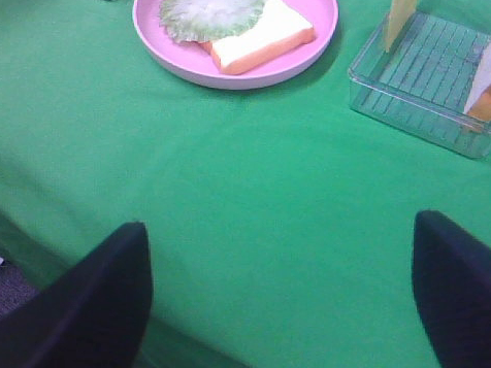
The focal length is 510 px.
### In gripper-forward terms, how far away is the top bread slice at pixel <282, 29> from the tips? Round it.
41 centimetres

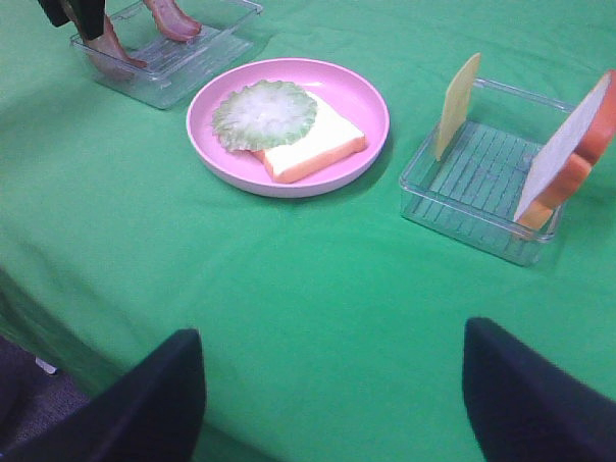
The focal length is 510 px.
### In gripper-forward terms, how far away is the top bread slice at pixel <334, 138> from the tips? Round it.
41 centimetres

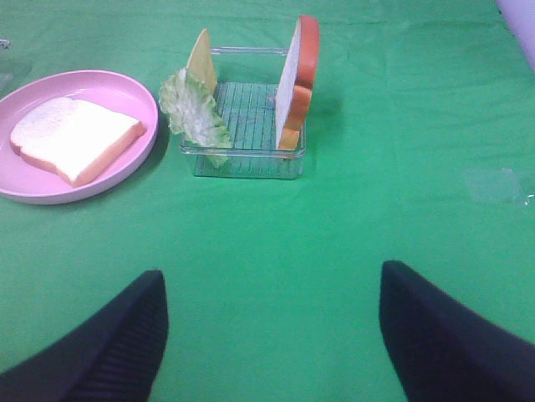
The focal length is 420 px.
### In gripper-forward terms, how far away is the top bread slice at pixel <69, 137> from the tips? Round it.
37 centimetres

